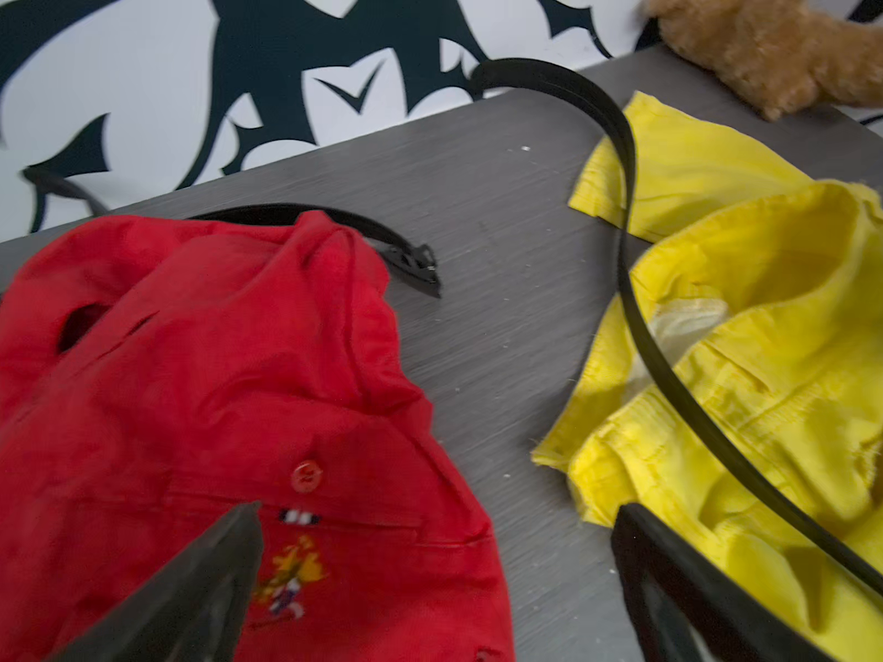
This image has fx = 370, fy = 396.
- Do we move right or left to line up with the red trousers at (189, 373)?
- Should be left.
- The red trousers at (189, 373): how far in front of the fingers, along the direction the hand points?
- 78 millimeters from the fingertips.
